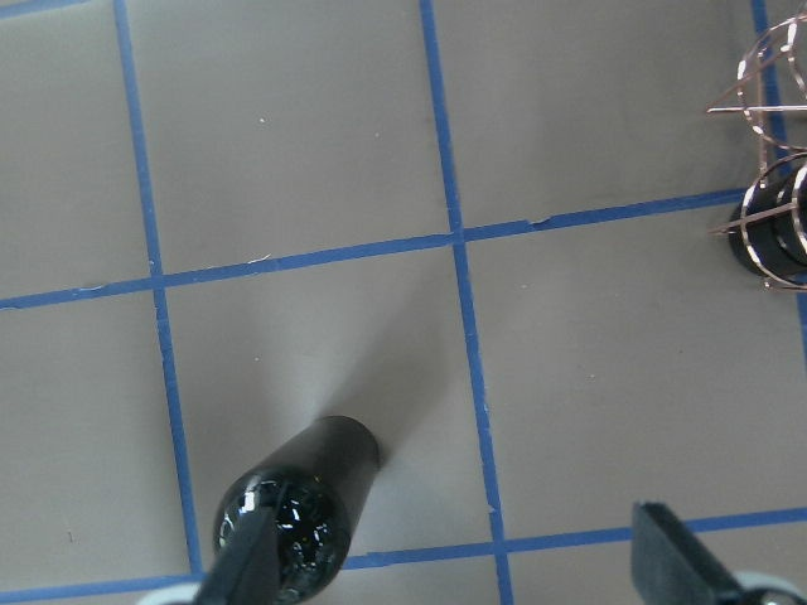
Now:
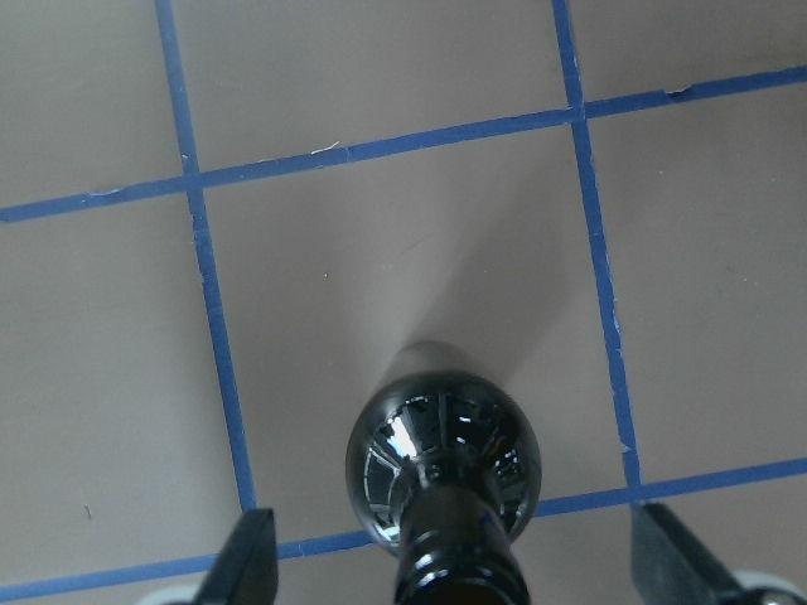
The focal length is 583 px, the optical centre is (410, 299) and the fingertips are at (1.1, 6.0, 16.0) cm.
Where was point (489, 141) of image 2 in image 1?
[387, 258]
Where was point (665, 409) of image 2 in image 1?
[525, 478]
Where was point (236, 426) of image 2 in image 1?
[185, 476]
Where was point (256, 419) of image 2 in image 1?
[200, 470]
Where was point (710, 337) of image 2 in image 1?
[563, 421]
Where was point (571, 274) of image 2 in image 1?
[450, 365]
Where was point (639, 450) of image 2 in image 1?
[503, 511]
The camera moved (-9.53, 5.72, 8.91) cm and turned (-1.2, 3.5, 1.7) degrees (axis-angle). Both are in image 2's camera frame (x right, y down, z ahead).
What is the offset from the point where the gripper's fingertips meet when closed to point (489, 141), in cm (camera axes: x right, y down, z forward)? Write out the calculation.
Same point in image 1: (387, 258)
Lens distortion: small
With the camera's turn undone = (387, 258) rotated by (1.2, -3.5, -1.7) degrees = (350, 247)
Disparity in x = 350 - 489 = -139 px
Pixels from centre = 350 - 410 = -60 px
Depth = (focal length * move right - pixels from centre * move ahead) / disparity = (583 * (-9.53) - (-60) * 8.91) / (-139) = (-5555.99 - (-534.6)) / (-139) = -5021.39 / (-139) = 36.1 cm
Right of the camera = (x - centre x) * depth / focal length = (489 - 410) * 36.1 / 583 = 4.9 cm
Down from the camera = (y - centre y) * depth / focal length = (141 - 299) * 36.1 / 583 = -9.8 cm
From the fingertips = (right, down, depth) - fingertips = (4.9, -9.8, 36.1) - (1.1, 6.0, 16.0) = (3.8, -15.8, 20.1) cm
Would closing now pinch that exact spot? no
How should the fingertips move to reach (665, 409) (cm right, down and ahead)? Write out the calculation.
Same point in image 1: (525, 478)
Lens distortion: small
With the camera's turn undone = (525, 478) rotated by (1.2, -3.5, -1.7) degrees = (493, 460)
Disparity in x = 493 - 665 = -172 px
Pixels from centre = 493 - 410 = 83 px
Depth = (focal length * move right - pixels from centre * move ahead) / disparity = (583 * (-9.53) - 83 * 8.91) / (-172) = (-5555.99 - 739.53) / (-172) = -6295.52 / (-172) = 36.6 cm
Right of the camera = (x - centre x) * depth / focal length = (665 - 410) * 36.6 / 583 = 16.0 cm
Down from the camera = (y - centre y) * depth / focal length = (409 - 299) * 36.6 / 583 = 6.9 cm
From the fingertips = (right, down, depth) - fingertips = (16.0, 6.9, 36.6) - (1.1, 6.0, 16.0) = (14.9, 0.9, 20.6) cm
Would closing now pinch that exact spot? no
